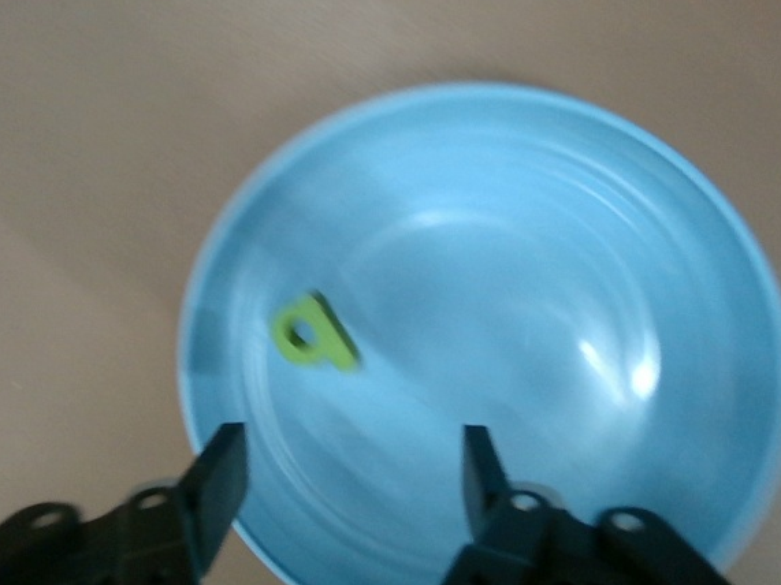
What planar move lines the claw up with the blue plate at (535,275), no forward motion? Report lengths in inches. Format: JSON Count right and up as positive.
=> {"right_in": 2.5, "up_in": 2.2}
Is the blue plate at (535,275) beyond where the jaws end up after a 0.5 inches advance along their pointing direction? Format: JSON
=> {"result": true}
